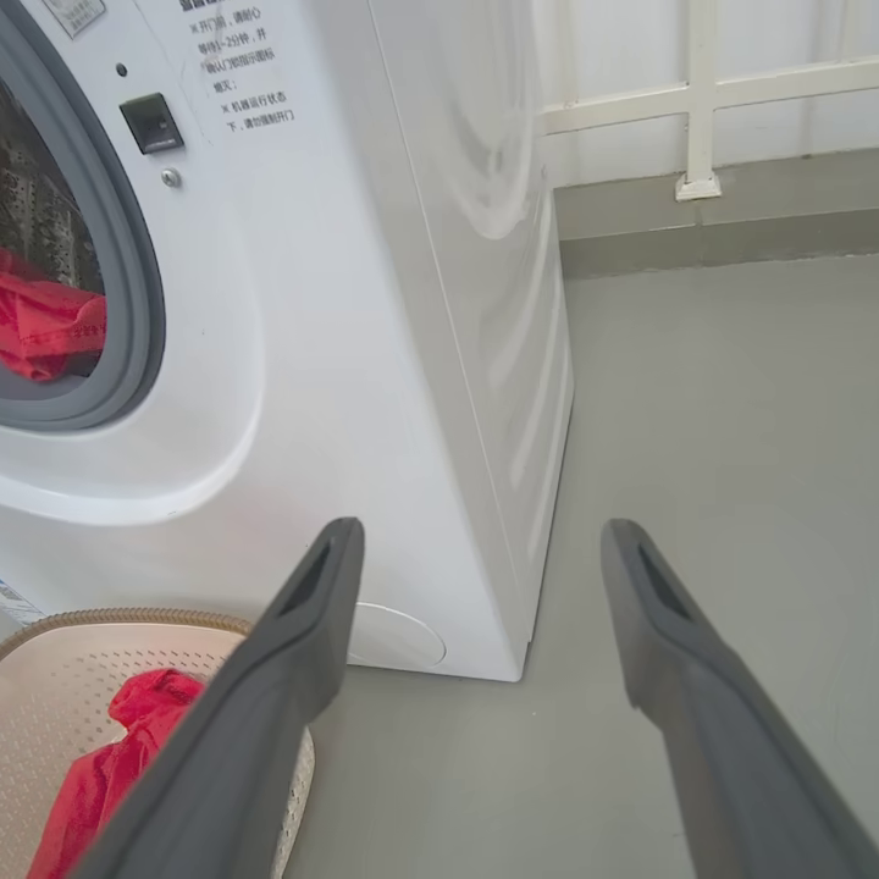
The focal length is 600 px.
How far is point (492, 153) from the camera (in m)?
0.39
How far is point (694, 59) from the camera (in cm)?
83.2
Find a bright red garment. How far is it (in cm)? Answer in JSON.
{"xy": [32, 319], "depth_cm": 42.5}
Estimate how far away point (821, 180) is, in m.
0.91
